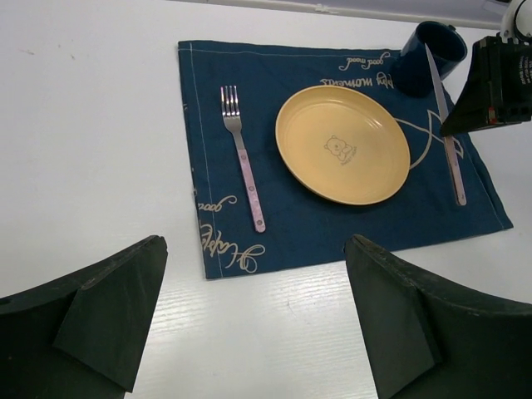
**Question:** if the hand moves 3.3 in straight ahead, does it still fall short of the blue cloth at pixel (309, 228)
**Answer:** Yes.

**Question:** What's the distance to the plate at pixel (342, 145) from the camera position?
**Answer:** Roughly 18.8 in from the viewpoint.

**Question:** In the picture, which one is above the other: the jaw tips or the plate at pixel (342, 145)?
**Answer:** The plate at pixel (342, 145) appears above the jaw tips in the picture.

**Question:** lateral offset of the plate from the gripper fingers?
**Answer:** Maybe 4.6 in to the right.

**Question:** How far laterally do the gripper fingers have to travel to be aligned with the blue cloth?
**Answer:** 2.3 in to the right, approximately.

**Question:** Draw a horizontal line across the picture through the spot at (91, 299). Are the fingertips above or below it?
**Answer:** The fingertips appear above the spot at (91, 299) in the picture.

